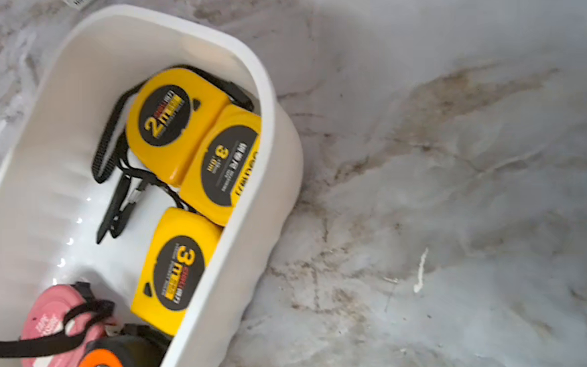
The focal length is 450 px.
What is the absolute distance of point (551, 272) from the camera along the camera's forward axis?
0.636ft

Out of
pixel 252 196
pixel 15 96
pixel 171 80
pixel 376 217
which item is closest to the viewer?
pixel 252 196

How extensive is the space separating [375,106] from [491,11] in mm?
62

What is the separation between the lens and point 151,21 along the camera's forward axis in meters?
0.218

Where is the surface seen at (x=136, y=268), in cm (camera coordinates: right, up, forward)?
(-9.9, -4.9, 27.0)

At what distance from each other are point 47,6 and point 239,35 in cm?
22.2

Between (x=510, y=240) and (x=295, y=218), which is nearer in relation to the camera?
(x=510, y=240)

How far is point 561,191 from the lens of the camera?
19.8cm

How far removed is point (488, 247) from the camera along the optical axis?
8.00 inches

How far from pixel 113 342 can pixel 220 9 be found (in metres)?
0.199

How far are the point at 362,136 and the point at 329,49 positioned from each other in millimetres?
51

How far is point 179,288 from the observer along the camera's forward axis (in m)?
0.222

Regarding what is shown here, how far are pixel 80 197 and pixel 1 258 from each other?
2.35 inches

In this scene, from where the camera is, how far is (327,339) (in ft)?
0.719

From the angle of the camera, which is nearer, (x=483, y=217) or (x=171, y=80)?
(x=483, y=217)

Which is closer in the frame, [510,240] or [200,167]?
[510,240]

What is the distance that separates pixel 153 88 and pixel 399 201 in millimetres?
147

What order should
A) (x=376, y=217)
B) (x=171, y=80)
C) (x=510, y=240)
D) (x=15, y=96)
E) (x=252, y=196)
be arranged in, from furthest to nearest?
1. (x=15, y=96)
2. (x=171, y=80)
3. (x=376, y=217)
4. (x=510, y=240)
5. (x=252, y=196)

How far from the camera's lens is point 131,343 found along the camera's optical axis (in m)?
0.224

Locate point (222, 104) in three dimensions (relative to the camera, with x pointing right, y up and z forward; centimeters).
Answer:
(-4.0, 4.0, 24.1)

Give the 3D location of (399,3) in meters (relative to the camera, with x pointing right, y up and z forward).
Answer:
(0.051, 0.086, 0.239)

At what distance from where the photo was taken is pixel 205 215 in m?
0.231

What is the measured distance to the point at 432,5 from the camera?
0.232 meters
